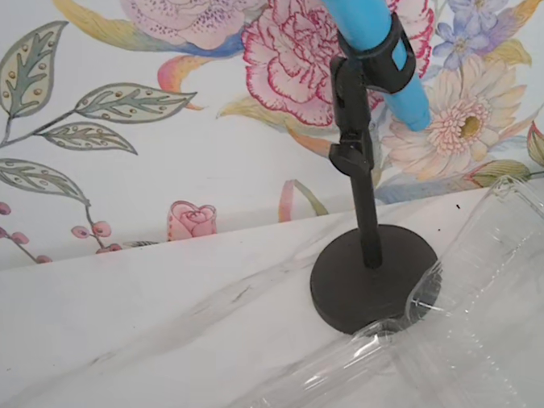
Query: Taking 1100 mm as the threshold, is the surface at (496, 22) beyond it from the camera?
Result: no
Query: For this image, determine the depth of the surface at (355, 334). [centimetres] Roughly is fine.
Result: around 42 cm
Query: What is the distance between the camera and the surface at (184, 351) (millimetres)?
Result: around 461 mm
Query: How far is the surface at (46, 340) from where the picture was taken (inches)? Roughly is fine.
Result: around 20 in
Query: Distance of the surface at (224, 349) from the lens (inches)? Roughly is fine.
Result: around 18 in
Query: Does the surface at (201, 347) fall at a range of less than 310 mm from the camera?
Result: no
